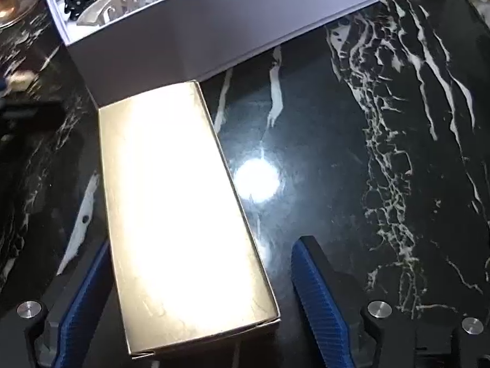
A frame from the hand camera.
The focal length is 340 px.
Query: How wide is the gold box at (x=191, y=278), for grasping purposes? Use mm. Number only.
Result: 43
